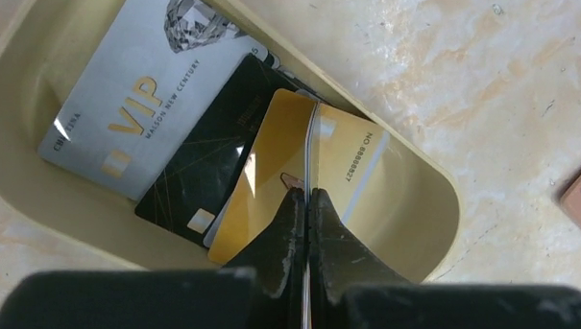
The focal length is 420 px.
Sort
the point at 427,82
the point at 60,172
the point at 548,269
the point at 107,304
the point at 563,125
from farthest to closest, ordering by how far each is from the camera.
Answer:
the point at 548,269 > the point at 563,125 > the point at 427,82 > the point at 60,172 > the point at 107,304

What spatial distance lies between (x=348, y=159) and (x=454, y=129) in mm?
70

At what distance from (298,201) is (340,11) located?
0.306ft

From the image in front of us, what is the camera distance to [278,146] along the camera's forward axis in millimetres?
176

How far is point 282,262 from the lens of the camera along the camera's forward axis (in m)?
0.08

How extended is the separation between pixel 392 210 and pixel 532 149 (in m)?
0.09

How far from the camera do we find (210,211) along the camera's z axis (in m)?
0.19

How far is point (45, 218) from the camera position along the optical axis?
0.15 metres

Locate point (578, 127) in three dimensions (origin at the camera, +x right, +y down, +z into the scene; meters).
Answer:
(0.167, -0.022, 0.230)

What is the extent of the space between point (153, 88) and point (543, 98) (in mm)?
198

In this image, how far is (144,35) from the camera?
15.5 centimetres

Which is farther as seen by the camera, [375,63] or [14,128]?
[375,63]

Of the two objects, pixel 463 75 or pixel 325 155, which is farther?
pixel 463 75

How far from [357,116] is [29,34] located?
125 millimetres

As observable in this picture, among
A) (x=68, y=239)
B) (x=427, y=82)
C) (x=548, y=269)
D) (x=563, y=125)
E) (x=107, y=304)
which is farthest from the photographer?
(x=548, y=269)

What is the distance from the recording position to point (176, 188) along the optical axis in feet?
0.60

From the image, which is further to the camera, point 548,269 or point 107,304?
point 548,269

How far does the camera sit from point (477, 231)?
0.25 m

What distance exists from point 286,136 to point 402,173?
0.234 ft

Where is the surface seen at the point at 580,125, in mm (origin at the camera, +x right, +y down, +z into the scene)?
(168, -23, 230)

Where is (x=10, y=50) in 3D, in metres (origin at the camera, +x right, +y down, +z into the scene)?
(-0.086, -0.035, 0.129)

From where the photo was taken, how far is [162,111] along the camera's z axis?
16.9 cm

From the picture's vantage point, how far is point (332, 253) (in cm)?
8.8
